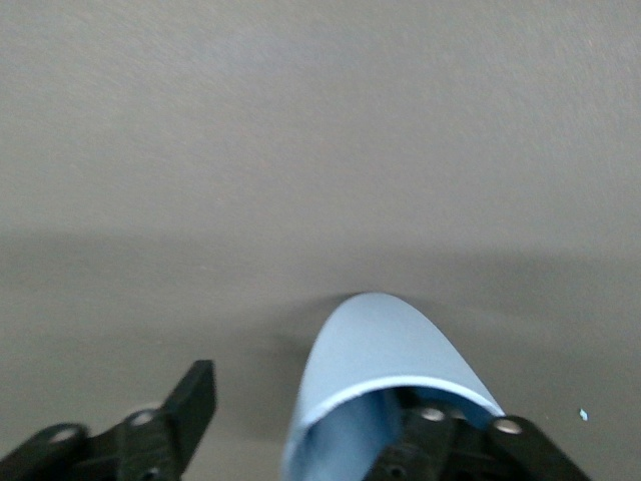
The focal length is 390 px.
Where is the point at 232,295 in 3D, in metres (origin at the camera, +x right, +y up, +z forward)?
(-0.052, -0.029, 0.222)

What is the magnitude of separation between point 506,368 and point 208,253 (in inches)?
7.32

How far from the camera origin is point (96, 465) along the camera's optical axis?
0.102 metres

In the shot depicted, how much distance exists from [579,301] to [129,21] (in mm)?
281

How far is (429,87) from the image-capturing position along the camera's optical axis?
0.637ft

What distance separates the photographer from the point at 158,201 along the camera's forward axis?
0.210 meters

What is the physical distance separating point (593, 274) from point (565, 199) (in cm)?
4.7

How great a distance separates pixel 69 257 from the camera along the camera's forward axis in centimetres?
21.9

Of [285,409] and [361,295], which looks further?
[285,409]

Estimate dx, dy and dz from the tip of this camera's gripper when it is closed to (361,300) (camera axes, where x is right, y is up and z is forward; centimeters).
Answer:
(3.0, 3.3, 4.3)

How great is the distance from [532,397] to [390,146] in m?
0.173

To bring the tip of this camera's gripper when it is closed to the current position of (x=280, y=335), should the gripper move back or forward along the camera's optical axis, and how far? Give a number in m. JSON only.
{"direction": "forward", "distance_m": 0.063}

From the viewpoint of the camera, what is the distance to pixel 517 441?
0.097 meters

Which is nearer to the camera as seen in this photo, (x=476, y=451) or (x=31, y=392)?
(x=476, y=451)

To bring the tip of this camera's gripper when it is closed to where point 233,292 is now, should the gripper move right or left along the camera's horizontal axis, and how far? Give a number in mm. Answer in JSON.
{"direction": "left", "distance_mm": 41}

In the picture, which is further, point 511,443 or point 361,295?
point 361,295

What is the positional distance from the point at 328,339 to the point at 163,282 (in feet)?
0.352

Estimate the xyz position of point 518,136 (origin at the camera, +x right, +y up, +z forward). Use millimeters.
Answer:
(100, 56, 199)

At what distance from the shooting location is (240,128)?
7.90 inches

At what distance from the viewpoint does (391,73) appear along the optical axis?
0.193 m

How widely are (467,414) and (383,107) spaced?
0.144m

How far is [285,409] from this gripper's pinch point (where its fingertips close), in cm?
8.4

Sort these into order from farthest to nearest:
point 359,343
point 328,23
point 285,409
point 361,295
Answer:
point 285,409
point 361,295
point 328,23
point 359,343

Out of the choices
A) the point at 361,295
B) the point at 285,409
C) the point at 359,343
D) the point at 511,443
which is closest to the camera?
the point at 511,443

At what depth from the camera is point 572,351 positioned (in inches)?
8.87

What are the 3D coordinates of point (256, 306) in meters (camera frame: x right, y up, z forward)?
(-0.038, -0.035, 0.223)

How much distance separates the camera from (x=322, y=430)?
16.6 centimetres
